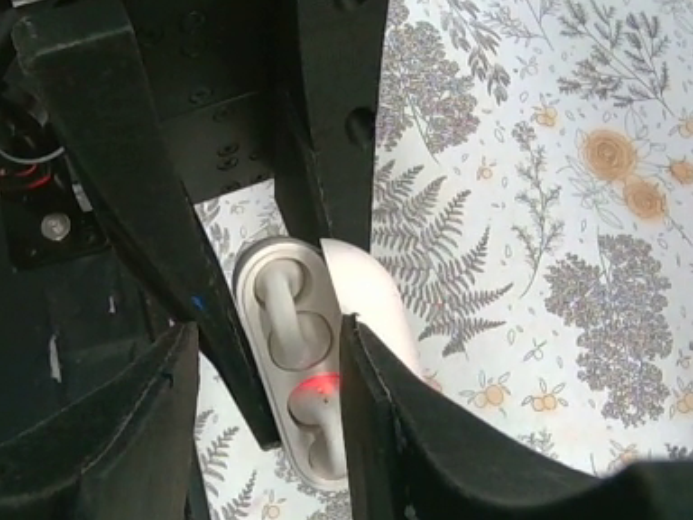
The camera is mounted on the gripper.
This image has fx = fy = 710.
Point 325,333 appears at a camera distance of eighteen centimetres.
Measured from the camera, point 46,318 is forty-six centimetres away.
In camera coordinates, point 296,248 has a depth of seventeen centimetres.
A straight line from point 46,318 to point 414,168 would be twenty-eight centimetres long.
